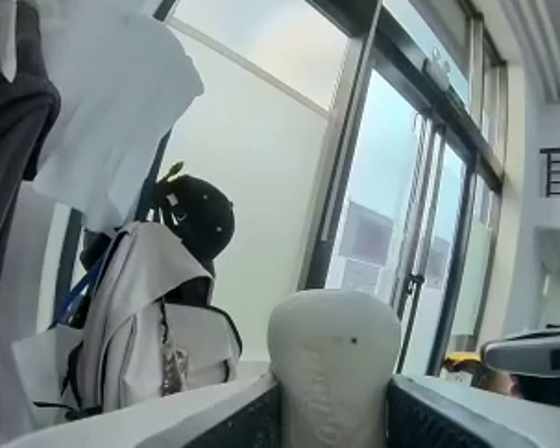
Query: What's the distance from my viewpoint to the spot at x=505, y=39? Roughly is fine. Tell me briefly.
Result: The depth of the spot at x=505, y=39 is 2611 mm.
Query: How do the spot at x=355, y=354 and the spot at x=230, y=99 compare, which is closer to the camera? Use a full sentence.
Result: Measured from the camera, the closer of the spot at x=355, y=354 and the spot at x=230, y=99 is the spot at x=355, y=354.
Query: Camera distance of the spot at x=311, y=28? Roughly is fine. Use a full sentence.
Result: Relative to the camera, the spot at x=311, y=28 sits at a depth of 1339 mm.
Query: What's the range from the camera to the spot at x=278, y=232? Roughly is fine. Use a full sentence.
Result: From the lens, the spot at x=278, y=232 is about 1255 mm away.
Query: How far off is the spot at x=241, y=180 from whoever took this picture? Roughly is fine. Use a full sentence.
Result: The z-distance from the camera to the spot at x=241, y=180 is 1166 mm.
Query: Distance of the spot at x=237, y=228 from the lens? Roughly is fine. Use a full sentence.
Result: In camera coordinates, the spot at x=237, y=228 has a depth of 1161 mm.
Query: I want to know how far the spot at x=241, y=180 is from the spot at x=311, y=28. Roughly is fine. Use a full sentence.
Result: A string stretched from the spot at x=241, y=180 to the spot at x=311, y=28 would measure 936 mm.
